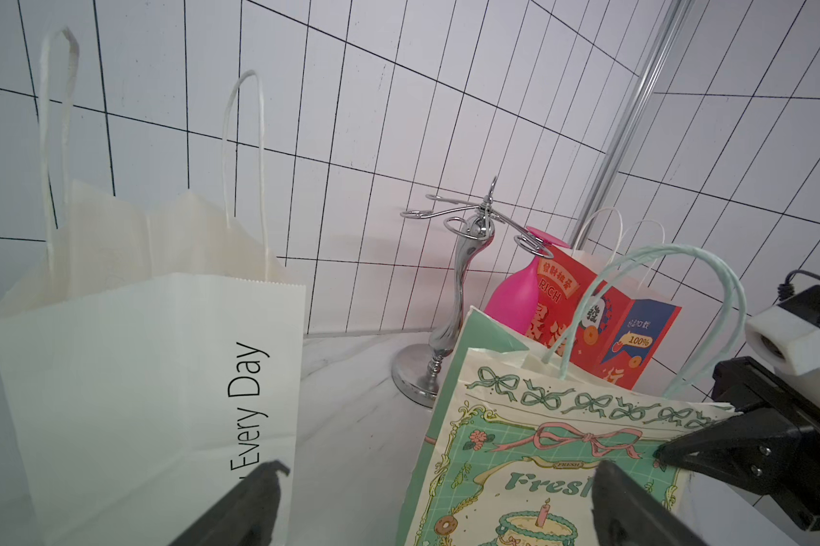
Need to align with the bag near [535, 500]: what's my horizontal and vertical correction? Round it. -> Shift it 8 centimeters to the right and 13 centimeters down.
Find the depth of the bag near [535, 500]. Round it. -> It's about 22 centimeters away.
